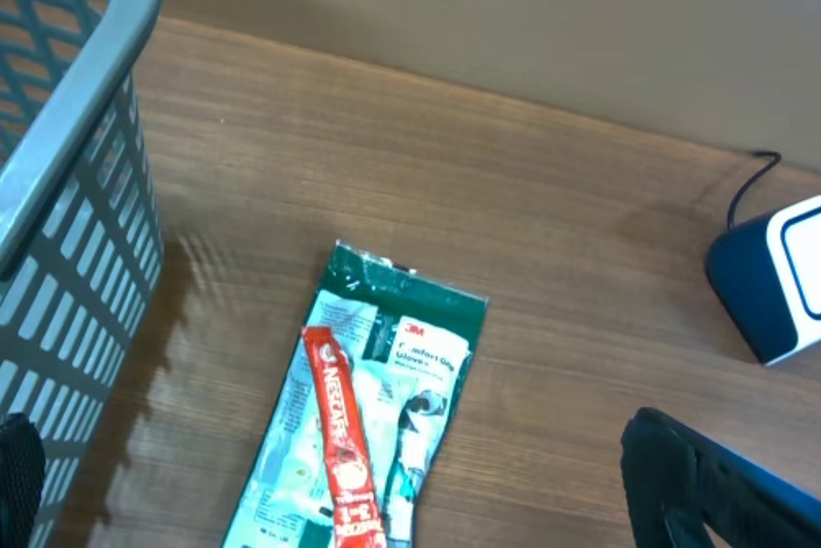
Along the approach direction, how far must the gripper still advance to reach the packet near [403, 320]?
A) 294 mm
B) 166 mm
A
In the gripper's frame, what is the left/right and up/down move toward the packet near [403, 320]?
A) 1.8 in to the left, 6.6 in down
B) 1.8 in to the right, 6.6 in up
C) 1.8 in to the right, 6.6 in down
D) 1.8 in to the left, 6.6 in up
C
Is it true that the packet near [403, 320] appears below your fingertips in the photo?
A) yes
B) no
B
